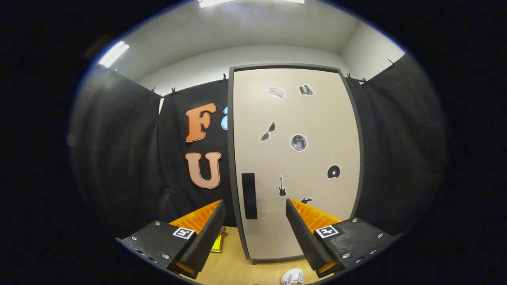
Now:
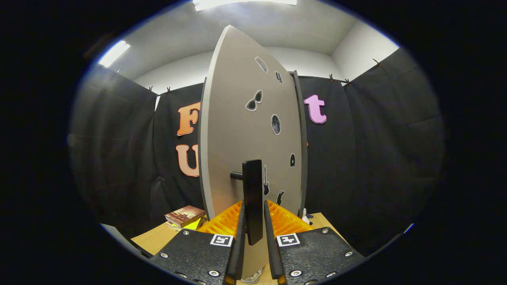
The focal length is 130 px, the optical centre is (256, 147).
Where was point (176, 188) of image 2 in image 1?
[188, 201]
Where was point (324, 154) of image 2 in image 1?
hidden
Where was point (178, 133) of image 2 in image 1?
[187, 139]
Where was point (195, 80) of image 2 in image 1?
[200, 80]
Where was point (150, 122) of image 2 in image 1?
[154, 127]
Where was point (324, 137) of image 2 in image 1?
hidden
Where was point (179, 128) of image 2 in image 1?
[188, 133]
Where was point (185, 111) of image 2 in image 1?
[194, 114]
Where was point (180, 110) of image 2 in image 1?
[188, 112]
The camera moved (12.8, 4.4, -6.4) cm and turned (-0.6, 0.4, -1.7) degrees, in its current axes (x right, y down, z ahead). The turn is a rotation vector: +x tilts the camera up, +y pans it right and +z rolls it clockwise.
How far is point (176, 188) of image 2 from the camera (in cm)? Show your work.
In image 1: (188, 201)
Lens distortion: too large to triangulate
Estimated depth ≈ 92.2 cm
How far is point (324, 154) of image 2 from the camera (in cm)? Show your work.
In image 1: hidden, so can't triangulate
Estimated depth ≈ 87.8 cm
